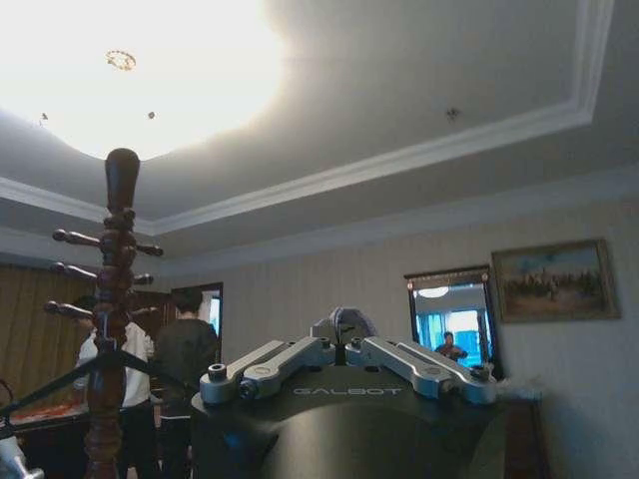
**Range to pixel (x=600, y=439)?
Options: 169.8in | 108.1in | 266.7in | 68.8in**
108.1in

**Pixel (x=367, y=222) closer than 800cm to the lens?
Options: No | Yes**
Yes

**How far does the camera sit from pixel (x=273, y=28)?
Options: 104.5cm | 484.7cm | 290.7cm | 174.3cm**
174.3cm

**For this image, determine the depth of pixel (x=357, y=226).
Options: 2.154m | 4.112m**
4.112m

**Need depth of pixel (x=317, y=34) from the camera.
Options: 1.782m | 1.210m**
1.782m

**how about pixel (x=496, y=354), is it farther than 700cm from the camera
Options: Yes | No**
No

